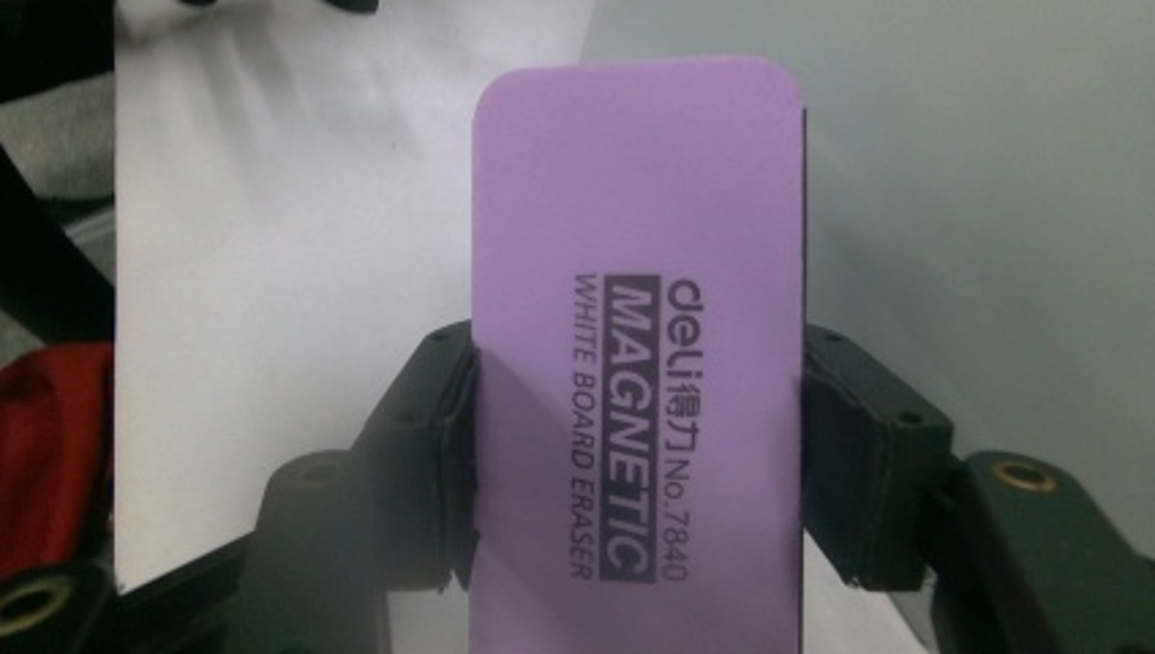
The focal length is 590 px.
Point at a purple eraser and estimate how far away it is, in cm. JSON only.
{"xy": [638, 156], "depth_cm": 8.4}
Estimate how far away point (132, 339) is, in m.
0.209
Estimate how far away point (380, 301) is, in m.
0.204
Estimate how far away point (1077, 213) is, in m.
0.095
